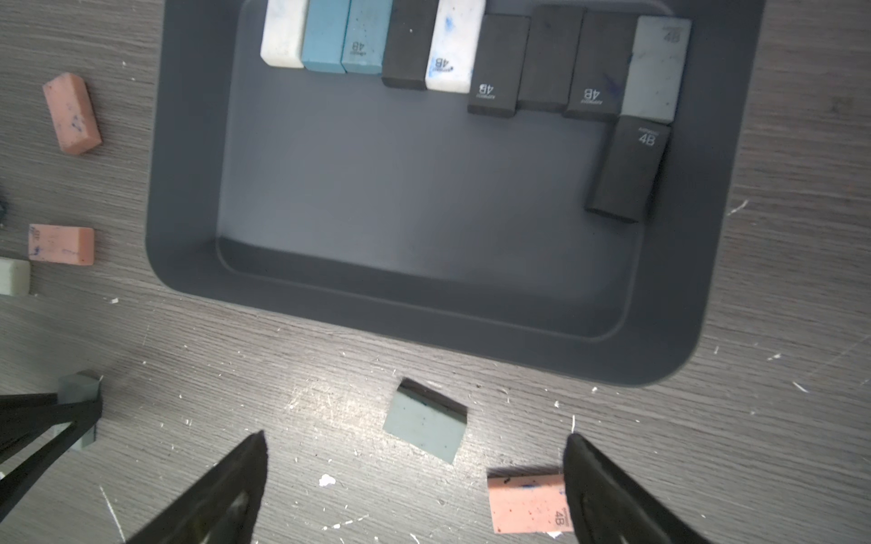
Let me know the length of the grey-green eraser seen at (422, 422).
4.4 cm
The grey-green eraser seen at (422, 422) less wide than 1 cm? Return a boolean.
false
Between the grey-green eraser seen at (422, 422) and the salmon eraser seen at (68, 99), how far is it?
31.1 cm
